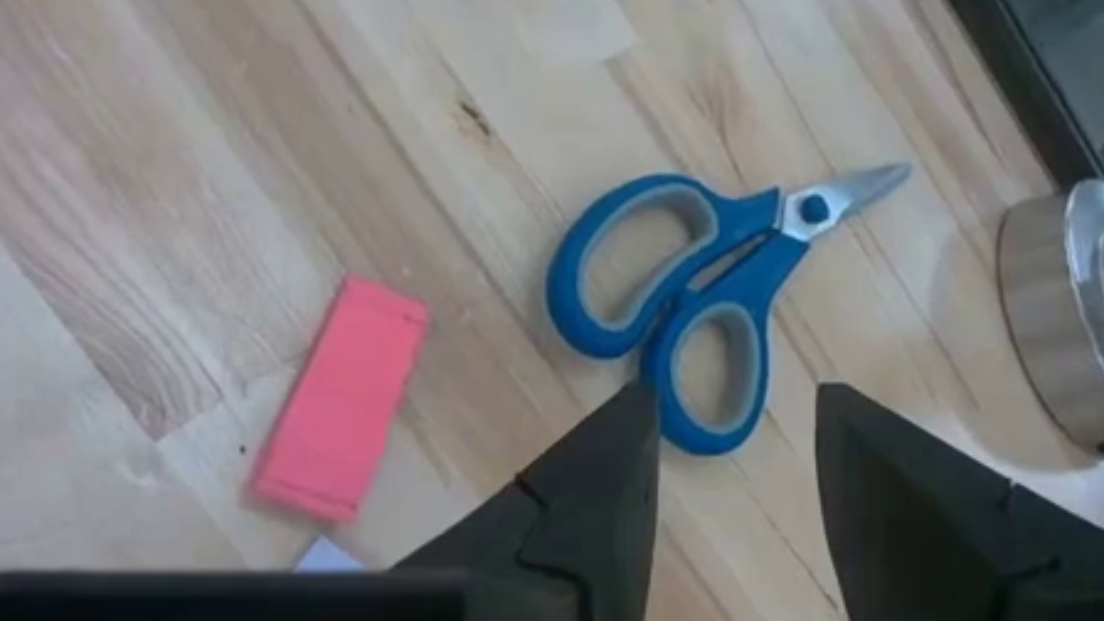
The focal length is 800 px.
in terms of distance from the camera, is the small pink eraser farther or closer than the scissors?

closer

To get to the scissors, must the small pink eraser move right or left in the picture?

right

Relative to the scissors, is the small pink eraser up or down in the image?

down

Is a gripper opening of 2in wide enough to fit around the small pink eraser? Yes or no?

yes

